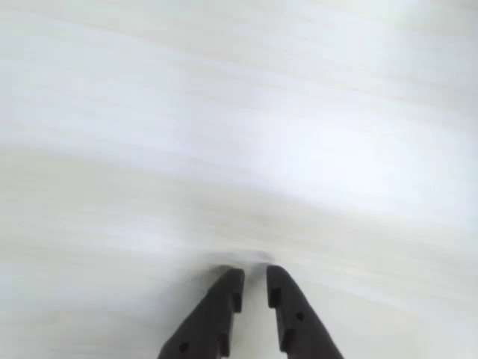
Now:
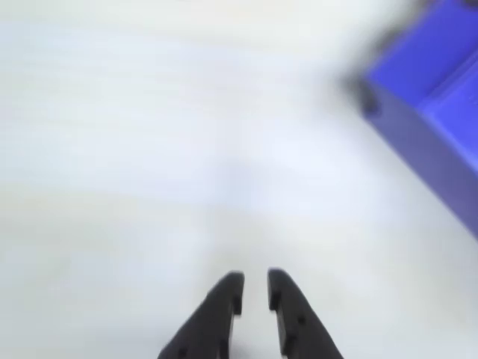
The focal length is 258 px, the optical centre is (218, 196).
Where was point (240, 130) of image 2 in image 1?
[278, 15]
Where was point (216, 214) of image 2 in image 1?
[229, 146]
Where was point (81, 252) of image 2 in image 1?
[14, 185]
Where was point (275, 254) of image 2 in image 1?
[313, 214]
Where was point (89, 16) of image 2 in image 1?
out of view
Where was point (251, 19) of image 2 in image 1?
out of view
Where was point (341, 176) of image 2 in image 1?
[425, 105]
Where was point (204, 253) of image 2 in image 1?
[205, 204]
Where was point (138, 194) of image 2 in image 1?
[108, 103]
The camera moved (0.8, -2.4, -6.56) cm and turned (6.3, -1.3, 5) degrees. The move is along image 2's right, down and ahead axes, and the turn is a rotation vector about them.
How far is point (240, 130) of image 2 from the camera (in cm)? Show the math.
Same point in image 1: (278, 15)
Lens distortion: small
Without the rotation = (278, 15) rotated by (-6.3, 1.3, -5) degrees = (266, 49)
Shift in y = 49 - 130 = -81 px
Pixels from centre = 49 - 196 = -147 px
Depth = (focal length * move down - pixels from centre * move ahead) / shift = (258 * (-2.4) - (-147) * (-6.56)) / (-81) = (-619.2 - 964.32) / (-81) = -1583.52 / (-81) = 19.5 cm
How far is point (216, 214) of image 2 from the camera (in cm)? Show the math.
Same point in image 1: (229, 146)
Lens distortion: small
Without the rotation = (229, 146) rotated by (-6.3, 1.3, -5) degrees = (232, 174)
Shift in y = 174 - 214 = -40 px
Pixels from centre = 174 - 196 = -22 px
Depth = (focal length * move down - pixels from centre * move ahead) / shift = (258 * (-2.4) - (-22) * (-6.56)) / (-40) = (-619.2 - 144.32) / (-40) = -763.52 / (-40) = 19.1 cm
